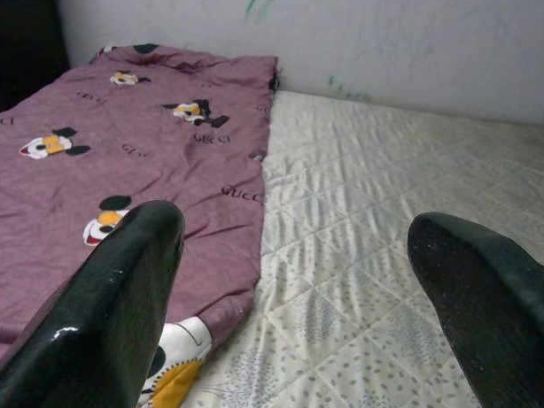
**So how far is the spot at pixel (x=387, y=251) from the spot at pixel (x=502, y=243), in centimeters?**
Best guess: 61.7 centimeters.

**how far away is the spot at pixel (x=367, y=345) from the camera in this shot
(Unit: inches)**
Roughly 19.6 inches from the viewpoint.

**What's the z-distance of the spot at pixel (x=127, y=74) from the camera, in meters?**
1.176 meters from the camera.

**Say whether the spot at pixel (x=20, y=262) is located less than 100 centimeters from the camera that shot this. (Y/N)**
Y

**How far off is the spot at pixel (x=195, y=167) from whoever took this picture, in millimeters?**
789 millimeters or so.

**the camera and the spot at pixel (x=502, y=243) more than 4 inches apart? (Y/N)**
N

